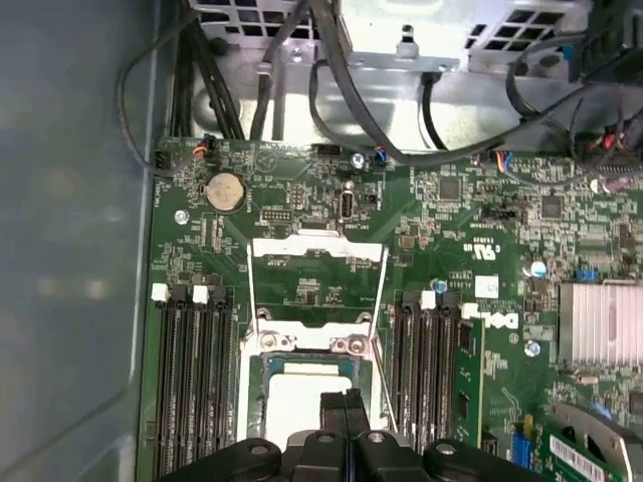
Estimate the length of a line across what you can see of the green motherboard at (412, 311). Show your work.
True size ≈ 22.8 cm
Opposite edges: (147, 311), (577, 311)
Size in pixels = 577 - 147 = 430 px
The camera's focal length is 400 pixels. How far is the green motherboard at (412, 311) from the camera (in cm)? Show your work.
Distance from the camera = focal length × true size / size in pixels = 400 × 22.8 / 430 = 21.2 cm
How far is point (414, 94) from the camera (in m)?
0.24
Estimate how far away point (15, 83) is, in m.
0.11
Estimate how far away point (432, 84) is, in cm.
23.0
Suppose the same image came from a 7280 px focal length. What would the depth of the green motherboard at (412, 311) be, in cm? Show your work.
Distance from the camera = focal length × true size / size in pixels = 7280 × 22.8 / 430 = 386.0 cm
